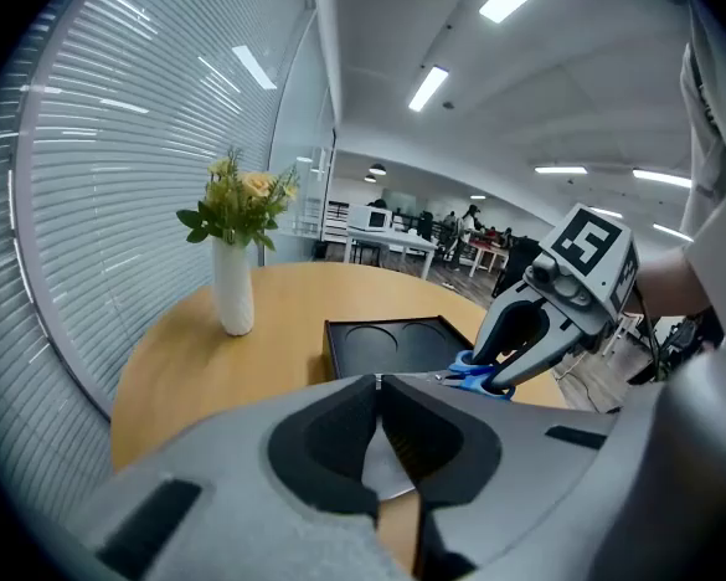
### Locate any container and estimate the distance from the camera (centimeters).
(387, 345), 29.8 centimetres

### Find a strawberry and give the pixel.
I can't tell, because I don't see any strawberry.

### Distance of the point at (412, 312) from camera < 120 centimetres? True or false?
True.

